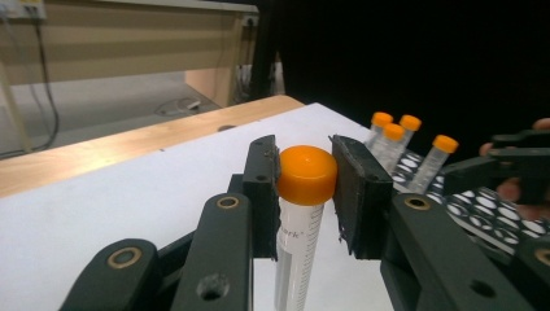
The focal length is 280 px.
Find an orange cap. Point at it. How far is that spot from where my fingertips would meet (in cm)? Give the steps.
Where the fingertips would meet: at (300, 160), depth ≈ 11.2 cm
Orange cap: at (305, 175), depth ≈ 8.2 cm
Ahead = object depth - fingertip depth = 8.2 - 11.2 = -3.0 cm
Right of the fingertips ≈ -0.1 cm
Down from the fingertips ≈ 0.4 cm
Total distance = √(ahead² + right² + down²) = √((-3.0)² + (-0.1)² + 0.4²) = 3.0 cm
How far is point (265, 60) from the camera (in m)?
1.54
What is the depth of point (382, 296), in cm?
28.2
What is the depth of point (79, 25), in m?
1.22
